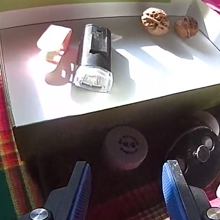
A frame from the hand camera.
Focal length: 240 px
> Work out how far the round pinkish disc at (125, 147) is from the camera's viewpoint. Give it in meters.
About 0.144 m.
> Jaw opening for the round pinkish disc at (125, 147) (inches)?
About 1.1 in, judging by the image.
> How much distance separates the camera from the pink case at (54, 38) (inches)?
Estimated at 7.1 in.
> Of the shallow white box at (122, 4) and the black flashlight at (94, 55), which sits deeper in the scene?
It would be the shallow white box.
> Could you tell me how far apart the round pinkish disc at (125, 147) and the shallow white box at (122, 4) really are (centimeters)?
That's roughly 17.6 cm.
